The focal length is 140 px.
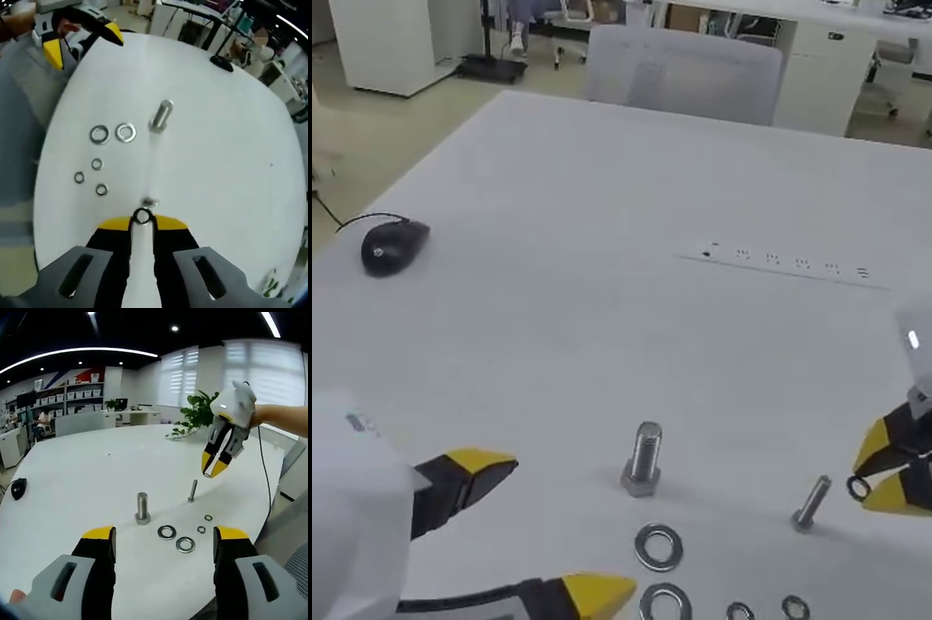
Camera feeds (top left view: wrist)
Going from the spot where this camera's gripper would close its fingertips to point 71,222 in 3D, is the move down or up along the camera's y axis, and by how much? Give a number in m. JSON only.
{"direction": "down", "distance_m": 0.044}

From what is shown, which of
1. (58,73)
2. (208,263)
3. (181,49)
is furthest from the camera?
(181,49)

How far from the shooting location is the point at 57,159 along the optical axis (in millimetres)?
188

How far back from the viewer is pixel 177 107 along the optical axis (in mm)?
273

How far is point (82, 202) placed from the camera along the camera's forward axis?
17.9 centimetres

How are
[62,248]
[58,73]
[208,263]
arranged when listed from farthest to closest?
[58,73] → [62,248] → [208,263]

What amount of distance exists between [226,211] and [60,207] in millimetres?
302

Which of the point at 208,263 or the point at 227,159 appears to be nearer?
the point at 208,263

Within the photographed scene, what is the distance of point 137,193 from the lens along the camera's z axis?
8.00 inches

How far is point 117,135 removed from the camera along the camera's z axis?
22.3cm

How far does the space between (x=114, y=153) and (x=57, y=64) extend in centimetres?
16.0

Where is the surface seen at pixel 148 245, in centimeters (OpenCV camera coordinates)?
(-0.6, 14.4, 18.0)

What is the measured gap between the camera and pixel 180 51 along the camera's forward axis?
0.369m

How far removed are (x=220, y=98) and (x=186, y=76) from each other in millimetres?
108

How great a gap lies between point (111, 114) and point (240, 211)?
33.3 centimetres

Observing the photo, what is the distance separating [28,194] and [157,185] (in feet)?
0.781

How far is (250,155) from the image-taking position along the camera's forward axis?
0.289 metres

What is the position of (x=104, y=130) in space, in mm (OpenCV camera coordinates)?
(-84, -41, 221)

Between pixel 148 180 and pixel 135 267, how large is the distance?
152 millimetres

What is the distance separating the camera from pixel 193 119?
0.893 ft

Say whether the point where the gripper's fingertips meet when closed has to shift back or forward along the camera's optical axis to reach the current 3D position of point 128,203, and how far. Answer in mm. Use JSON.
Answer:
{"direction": "forward", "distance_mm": 71}

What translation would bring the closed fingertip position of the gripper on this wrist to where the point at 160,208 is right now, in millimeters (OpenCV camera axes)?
(22, 21, 80)

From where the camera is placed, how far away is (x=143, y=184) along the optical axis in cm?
20.9

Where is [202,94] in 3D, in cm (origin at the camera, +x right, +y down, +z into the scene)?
(12.7, -15.2, 30.9)

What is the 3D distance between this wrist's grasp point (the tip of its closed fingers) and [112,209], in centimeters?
8.3

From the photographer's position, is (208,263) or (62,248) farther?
(62,248)

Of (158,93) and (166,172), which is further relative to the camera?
(158,93)
